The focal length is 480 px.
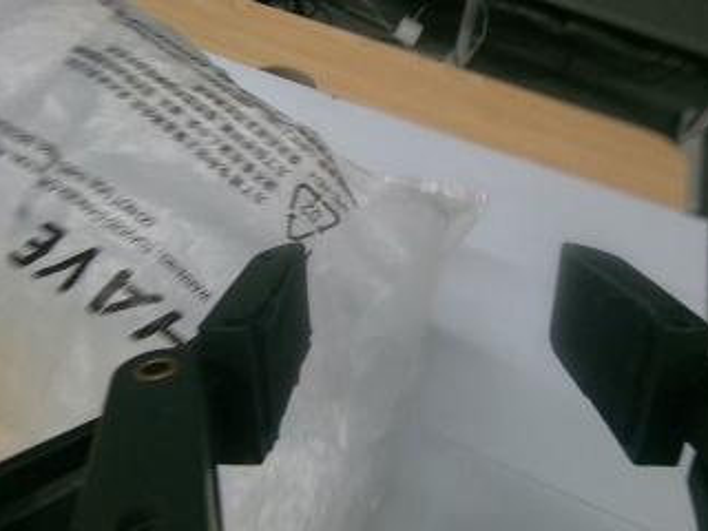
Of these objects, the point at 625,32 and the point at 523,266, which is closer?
the point at 523,266

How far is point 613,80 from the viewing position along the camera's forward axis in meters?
1.493

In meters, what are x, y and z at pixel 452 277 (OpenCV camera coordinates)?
(0.042, 0.005, 0.202)

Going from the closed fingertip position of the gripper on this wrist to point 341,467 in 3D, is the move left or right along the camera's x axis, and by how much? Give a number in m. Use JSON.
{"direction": "left", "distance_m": 0.022}

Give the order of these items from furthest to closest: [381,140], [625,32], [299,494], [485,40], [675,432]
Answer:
1. [485,40]
2. [625,32]
3. [381,140]
4. [299,494]
5. [675,432]

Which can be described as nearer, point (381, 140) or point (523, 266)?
point (523, 266)

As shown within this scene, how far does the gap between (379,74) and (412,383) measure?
0.726 ft

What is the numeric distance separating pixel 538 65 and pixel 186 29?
1467 millimetres

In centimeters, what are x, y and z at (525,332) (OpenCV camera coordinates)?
(6.9, 2.7, 18.8)

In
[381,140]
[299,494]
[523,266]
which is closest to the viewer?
[299,494]

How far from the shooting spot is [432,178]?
234mm

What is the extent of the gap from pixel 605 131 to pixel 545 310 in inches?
6.32

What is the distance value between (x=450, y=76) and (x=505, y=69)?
52.86 inches

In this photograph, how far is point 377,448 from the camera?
0.159m

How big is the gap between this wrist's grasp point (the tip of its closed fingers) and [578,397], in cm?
10.0

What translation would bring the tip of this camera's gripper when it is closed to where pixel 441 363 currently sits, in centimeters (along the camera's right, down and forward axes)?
(1.5, 3.1, 6.9)

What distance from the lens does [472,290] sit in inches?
7.82

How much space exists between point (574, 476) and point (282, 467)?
0.098 metres

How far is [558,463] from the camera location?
0.526ft

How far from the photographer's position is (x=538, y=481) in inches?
6.18

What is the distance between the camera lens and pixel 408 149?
0.245 meters

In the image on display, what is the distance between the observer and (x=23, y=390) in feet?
0.534

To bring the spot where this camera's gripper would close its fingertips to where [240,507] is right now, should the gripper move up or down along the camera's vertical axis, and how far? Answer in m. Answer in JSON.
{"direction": "down", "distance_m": 0.063}

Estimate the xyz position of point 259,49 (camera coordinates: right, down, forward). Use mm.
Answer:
(-63, -146, 329)

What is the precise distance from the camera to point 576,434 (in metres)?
0.166

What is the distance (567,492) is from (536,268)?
9.0 cm

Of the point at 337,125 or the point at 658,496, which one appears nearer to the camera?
the point at 658,496
